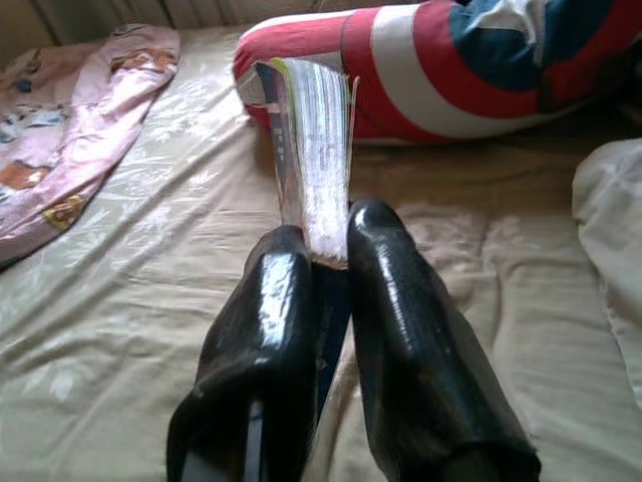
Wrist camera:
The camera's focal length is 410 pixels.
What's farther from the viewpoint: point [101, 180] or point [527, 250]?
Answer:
Point [101, 180]
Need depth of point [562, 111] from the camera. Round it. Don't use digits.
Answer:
Fifty-seven centimetres
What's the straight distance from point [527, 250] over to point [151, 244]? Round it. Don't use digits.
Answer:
Fifty-three centimetres
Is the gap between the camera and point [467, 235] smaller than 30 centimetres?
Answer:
Nope
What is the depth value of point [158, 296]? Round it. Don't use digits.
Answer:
Fifty-four centimetres
